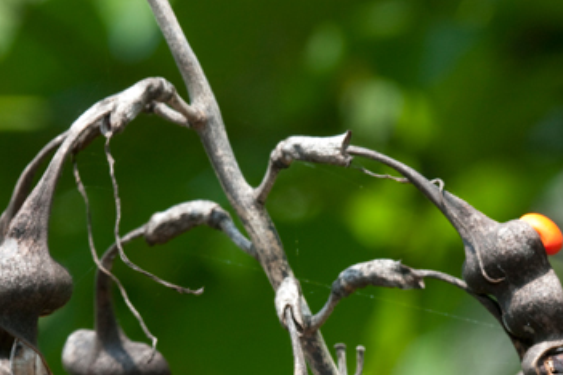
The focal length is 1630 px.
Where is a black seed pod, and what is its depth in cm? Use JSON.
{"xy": [24, 266], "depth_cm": 27.3}
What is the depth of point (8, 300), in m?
0.273
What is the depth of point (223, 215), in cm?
29.7
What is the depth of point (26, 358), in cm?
27.9
